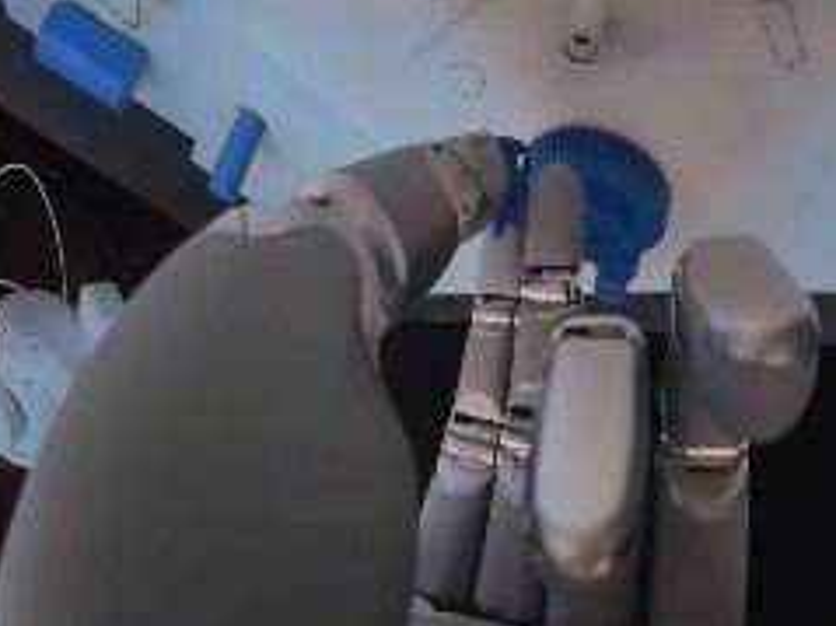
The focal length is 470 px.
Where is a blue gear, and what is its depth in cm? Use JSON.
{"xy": [596, 187], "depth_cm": 16.1}
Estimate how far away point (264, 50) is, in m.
0.196
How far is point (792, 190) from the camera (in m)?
0.123
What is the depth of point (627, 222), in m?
0.166
